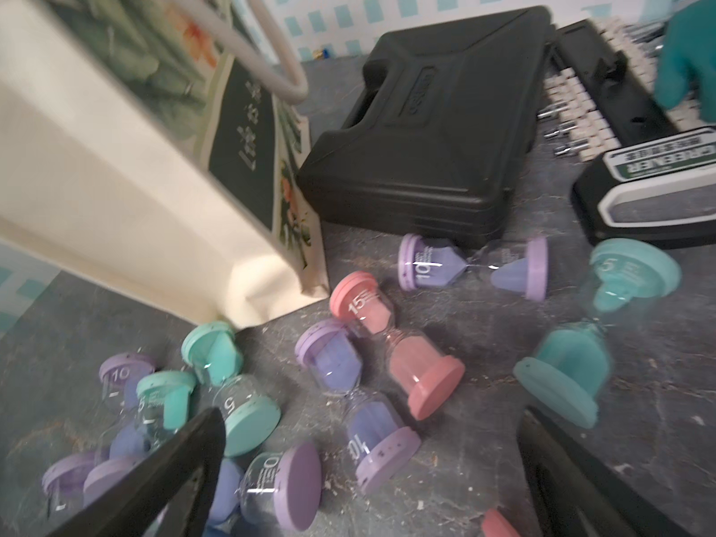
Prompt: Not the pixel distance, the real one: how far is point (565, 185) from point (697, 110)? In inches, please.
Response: 4 in

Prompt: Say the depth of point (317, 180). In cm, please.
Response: 28 cm

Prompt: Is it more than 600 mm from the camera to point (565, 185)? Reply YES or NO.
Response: NO

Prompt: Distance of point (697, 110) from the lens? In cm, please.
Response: 22 cm

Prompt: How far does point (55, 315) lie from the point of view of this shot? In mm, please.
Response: 457 mm

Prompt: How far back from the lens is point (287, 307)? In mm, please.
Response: 291 mm

